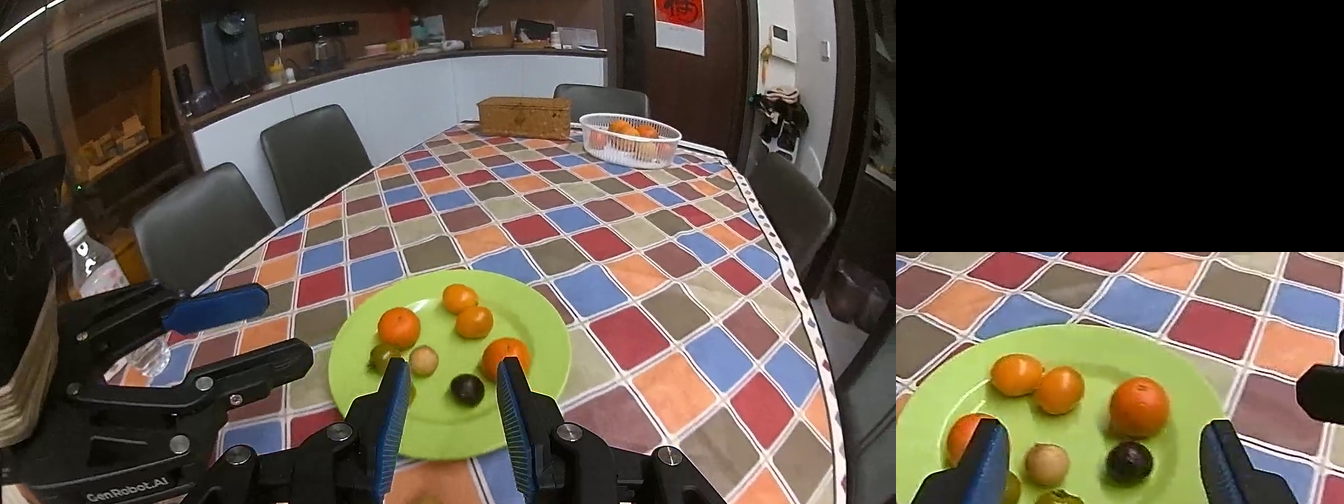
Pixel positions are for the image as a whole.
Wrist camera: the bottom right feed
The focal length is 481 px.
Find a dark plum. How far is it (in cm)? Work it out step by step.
Location: (1130, 462)
Endpoints: (1105, 464), (1153, 464)
Size in the image = 1153 − 1105 = 48 px
Real size ≈ 2.8 cm
Depth = focal length × real size / size in the image = 481 × 2.8 / 48 = 28.1 cm
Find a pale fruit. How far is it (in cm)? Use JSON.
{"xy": [1048, 463], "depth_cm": 26.8}
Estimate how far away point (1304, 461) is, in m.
0.290
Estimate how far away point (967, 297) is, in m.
0.458
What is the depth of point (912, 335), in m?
0.408
